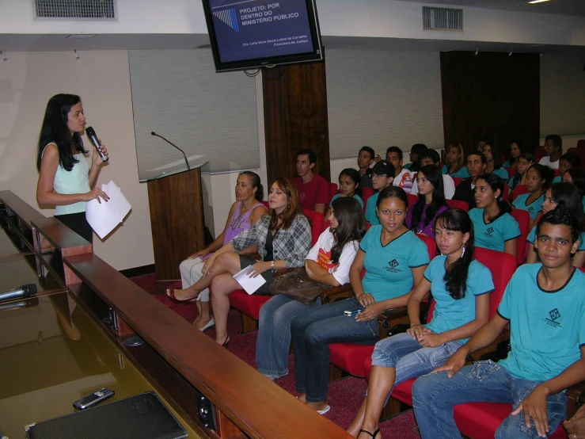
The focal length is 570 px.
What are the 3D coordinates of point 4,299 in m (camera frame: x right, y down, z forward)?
(-1.23, 0.34, 2.41)

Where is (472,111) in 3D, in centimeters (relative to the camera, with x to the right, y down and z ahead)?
(265, -160, 837)

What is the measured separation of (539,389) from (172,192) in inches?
150

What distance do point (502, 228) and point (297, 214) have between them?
51.9 inches

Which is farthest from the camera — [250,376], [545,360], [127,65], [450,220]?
[127,65]

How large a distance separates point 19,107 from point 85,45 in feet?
2.85

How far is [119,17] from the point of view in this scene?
4.76 meters

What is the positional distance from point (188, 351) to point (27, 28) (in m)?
3.84

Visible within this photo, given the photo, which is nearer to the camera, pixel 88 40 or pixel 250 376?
pixel 250 376

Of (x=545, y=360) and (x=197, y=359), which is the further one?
(x=545, y=360)

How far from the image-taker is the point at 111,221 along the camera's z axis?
9.73ft

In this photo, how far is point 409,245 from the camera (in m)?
2.98

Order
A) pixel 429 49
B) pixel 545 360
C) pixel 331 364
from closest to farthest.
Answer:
pixel 545 360 < pixel 331 364 < pixel 429 49

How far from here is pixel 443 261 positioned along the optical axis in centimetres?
270

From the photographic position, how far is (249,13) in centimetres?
488

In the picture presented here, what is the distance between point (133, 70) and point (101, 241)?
1792 millimetres

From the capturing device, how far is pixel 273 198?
146 inches

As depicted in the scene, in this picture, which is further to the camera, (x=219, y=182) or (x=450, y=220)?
(x=219, y=182)

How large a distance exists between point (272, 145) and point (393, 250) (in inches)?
143

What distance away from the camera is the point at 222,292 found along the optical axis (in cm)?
373

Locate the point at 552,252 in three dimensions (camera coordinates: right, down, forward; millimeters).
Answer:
(992, 125, 2164)

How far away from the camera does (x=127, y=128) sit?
583 centimetres

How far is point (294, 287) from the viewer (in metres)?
3.32
